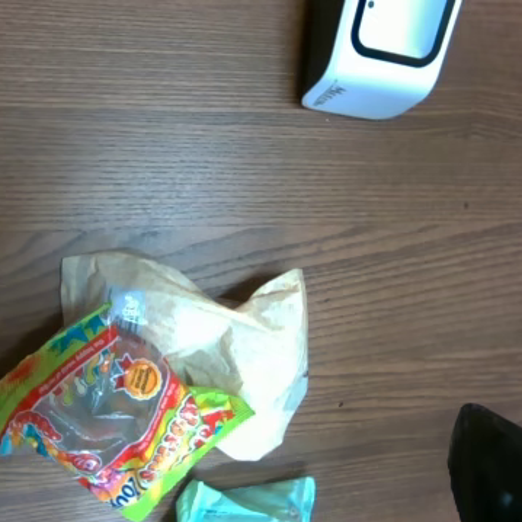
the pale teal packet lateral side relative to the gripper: right
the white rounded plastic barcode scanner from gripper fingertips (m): 0.328
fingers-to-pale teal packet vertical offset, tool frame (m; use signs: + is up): -0.267
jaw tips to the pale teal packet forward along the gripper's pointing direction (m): 0.184
